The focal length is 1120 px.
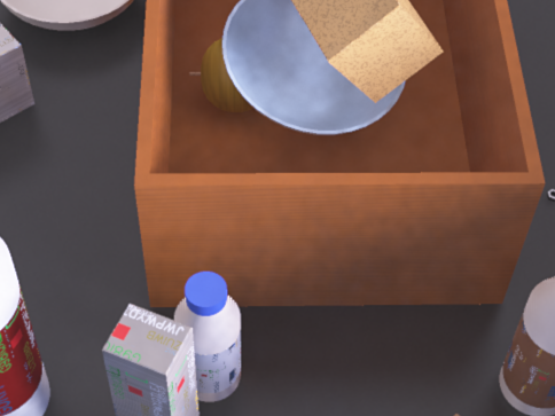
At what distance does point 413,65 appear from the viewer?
921 mm

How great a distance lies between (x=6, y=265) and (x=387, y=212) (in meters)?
0.28

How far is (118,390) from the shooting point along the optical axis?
29.40 inches

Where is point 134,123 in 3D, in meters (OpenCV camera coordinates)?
(-0.135, -0.081, 1.065)

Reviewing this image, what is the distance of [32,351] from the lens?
0.83m

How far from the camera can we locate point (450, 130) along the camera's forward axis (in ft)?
3.50

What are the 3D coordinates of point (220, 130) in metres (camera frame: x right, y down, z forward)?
(-0.054, -0.074, 1.059)

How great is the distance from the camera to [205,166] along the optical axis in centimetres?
103.2

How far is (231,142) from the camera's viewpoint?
1.05m

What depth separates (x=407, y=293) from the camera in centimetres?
93.9

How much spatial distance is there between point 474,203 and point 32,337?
34.1 centimetres

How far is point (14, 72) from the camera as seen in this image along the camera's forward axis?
102.8 centimetres

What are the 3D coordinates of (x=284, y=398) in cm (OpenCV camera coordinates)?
(0.6, 15.3, 89.9)

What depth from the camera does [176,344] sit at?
2.330 feet
